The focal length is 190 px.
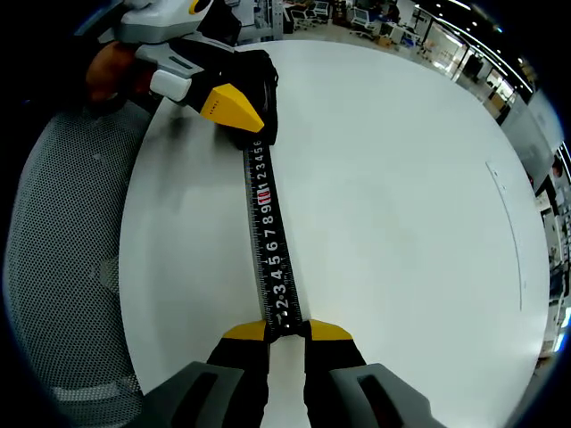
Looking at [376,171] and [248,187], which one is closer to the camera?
[248,187]

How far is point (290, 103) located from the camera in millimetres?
196

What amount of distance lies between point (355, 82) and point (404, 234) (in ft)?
0.826

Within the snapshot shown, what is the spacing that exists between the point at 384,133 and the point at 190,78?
20.9 cm

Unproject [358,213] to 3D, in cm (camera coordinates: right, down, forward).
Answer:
(6.0, -1.1, 15.2)

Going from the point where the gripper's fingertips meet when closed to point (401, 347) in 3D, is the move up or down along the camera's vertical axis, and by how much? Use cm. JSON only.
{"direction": "down", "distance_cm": 4.2}

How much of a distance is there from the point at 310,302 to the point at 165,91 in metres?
0.196

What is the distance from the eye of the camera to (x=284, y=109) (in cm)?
19.2

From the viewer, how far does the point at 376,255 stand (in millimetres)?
142

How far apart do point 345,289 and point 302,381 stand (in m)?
0.083

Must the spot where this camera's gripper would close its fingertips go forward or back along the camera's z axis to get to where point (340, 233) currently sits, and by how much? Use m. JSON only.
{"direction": "forward", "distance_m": 0.021}

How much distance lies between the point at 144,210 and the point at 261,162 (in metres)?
0.129

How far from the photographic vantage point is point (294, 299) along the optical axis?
0.365 ft

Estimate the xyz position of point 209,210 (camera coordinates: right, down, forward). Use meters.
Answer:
(-0.067, -0.014, 0.152)

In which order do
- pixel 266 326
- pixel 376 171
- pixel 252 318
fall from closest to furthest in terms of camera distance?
pixel 266 326 → pixel 252 318 → pixel 376 171

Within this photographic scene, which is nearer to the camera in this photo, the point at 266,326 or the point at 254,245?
the point at 266,326

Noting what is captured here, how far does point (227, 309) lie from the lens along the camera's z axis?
12.8 cm

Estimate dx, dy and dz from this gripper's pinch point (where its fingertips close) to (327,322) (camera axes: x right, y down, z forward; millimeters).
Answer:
(26, 9, 0)

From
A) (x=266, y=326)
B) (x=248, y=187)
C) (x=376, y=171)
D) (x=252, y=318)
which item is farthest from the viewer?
(x=376, y=171)

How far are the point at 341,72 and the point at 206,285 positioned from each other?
0.362 m

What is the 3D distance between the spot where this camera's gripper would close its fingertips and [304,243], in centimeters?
5.3

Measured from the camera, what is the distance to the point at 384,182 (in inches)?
6.43

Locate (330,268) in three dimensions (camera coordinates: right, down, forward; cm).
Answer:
(3.3, 3.2, 13.8)

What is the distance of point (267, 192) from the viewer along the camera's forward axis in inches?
5.34

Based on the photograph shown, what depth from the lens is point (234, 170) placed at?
164 mm

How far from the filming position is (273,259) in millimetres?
120
